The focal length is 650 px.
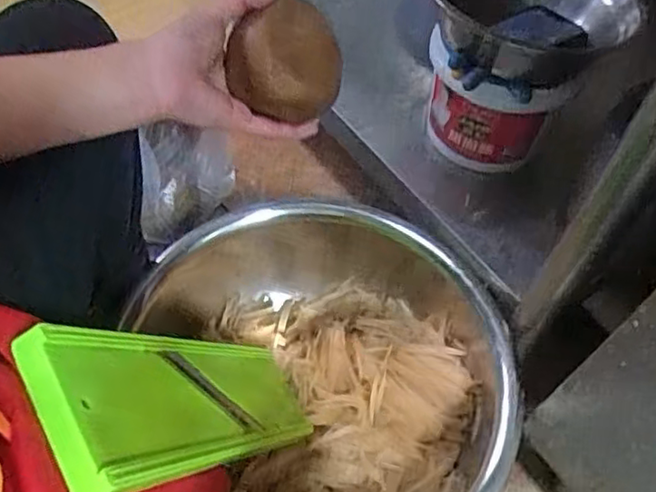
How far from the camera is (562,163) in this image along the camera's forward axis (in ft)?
2.601

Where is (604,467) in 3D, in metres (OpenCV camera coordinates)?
(0.273, 0.218, 0.638)

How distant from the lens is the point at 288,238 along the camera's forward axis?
112.9 cm

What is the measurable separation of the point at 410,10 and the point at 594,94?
0.413 m

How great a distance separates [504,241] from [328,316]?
0.876ft

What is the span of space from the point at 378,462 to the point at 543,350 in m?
0.278

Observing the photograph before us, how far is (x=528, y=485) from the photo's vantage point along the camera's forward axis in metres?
0.829

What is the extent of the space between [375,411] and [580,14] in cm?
54.2

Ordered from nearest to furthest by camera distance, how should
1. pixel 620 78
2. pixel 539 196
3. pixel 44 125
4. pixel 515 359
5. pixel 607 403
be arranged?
pixel 44 125, pixel 607 403, pixel 620 78, pixel 515 359, pixel 539 196

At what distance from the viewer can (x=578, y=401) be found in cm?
62.2

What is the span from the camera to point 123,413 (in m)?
0.453

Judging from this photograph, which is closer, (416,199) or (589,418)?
(589,418)

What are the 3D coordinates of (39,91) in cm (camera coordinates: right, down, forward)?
(-21.5, -11.5, 48.1)

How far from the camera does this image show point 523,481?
828 mm

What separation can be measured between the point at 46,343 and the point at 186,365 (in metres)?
0.186

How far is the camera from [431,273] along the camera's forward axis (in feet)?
3.304

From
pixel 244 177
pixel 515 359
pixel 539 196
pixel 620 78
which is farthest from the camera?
pixel 244 177

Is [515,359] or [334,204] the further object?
[334,204]

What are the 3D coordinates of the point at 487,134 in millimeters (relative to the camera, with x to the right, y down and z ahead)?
(199, -139, 808)

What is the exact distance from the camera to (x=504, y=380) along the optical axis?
726 millimetres

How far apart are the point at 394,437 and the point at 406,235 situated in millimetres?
257

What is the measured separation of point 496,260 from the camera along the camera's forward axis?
0.802 metres
